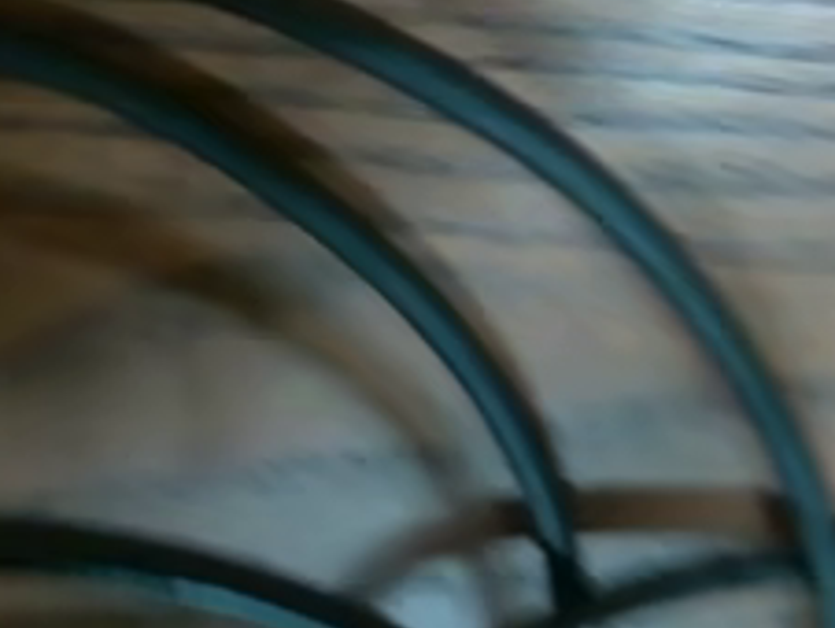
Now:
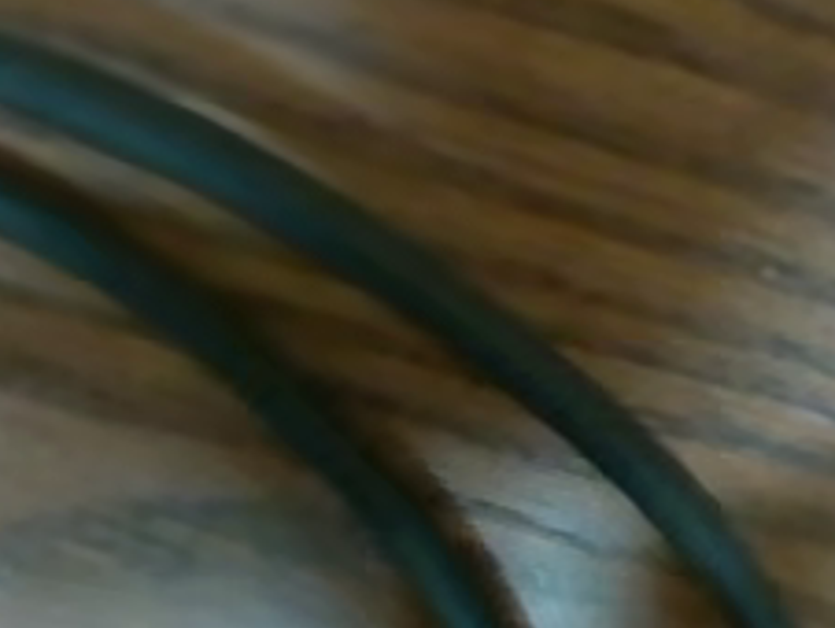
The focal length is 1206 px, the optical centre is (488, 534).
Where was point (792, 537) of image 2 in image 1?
[677, 193]
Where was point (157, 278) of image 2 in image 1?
[122, 81]
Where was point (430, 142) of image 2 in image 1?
out of view
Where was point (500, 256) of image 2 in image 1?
[389, 4]
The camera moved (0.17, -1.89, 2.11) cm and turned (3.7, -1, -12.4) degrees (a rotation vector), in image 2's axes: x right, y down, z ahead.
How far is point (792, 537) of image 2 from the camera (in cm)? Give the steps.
In image 1: (677, 193)
Lens distortion: small
With the camera's turn undone = (677, 193) rotated by (-3.7, 1, 12.4) degrees = (755, 324)
Disparity in y = 324 − 537 = -213 px
Pixels from centre = 324 − 534 = -210 px
Depth = (focal length × move down − pixels from centre × move ahead) / disparity = (1206 × (-1.89) − (-210) × 2.11) / (-213) = (-2279.34 − (-443.1)) / (-213) = -1836.24 / (-213) = 8.6 cm
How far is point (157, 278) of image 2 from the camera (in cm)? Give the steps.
In image 1: (122, 81)
Lens distortion: small
With the camera's turn undone = (122, 81) rotated by (-3.7, 1, 12.4) degrees = (247, 106)
Disparity in y = 106 − 278 = -172 px
Pixels from centre = 106 − 534 = -428 px
Depth = (focal length × move down − pixels from centre × move ahead) / disparity = (1206 × (-1.89) − (-428) × 2.11) / (-172) = (-2279.34 − (-903.08)) / (-172) = -1376.26 / (-172) = 8.0 cm
